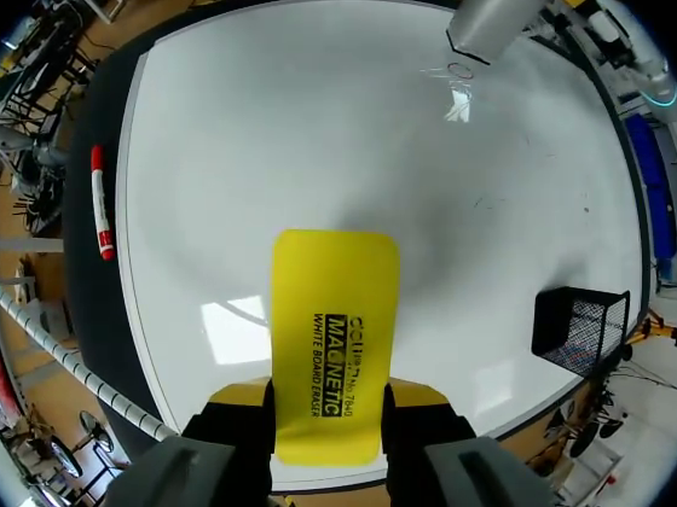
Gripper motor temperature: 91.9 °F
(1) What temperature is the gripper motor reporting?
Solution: The gripper motor is reporting 91.9 °F.
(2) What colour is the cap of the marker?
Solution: The marker's cap is red.
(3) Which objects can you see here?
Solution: Eraser, marker, white board, mesh container, gripper fingers
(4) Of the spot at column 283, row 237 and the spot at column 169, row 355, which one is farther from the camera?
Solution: The spot at column 169, row 355.
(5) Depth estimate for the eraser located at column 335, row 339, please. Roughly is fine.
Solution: 92mm.
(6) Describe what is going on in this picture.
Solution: A gripper is holding a whiteboard eraser above a large white board lying flat. A marker rests on the dark border on the left, and a black mesh container sits on the right side of the board. Around the edges there is a cluttered room with various equipment.
